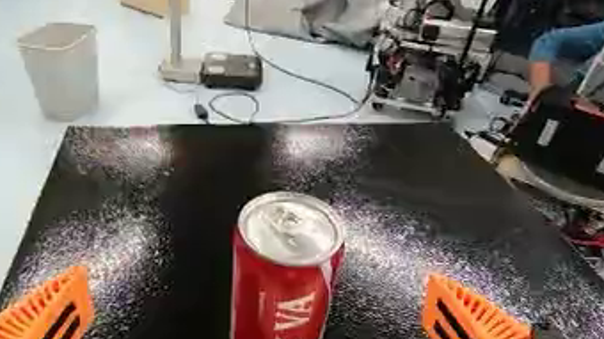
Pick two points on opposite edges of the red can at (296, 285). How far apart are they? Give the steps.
Real size ~ 5.3 cm
Edge pixels: (233, 284), (331, 287)
Size in pixels = sqrt((331 - 233)**2 + (287 - 284)**2) = 98 px
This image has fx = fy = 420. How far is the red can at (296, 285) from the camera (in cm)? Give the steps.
Depth = focal length * real size / size in pixels = 420 * 5.3 / 98 = 22.7 cm
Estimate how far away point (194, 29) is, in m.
3.230
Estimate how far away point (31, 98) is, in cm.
217.5
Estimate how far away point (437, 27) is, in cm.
207.5
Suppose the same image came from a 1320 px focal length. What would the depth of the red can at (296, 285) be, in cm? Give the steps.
Depth = focal length * real size / size in pixels = 1320 * 5.3 / 98 = 71.4 cm
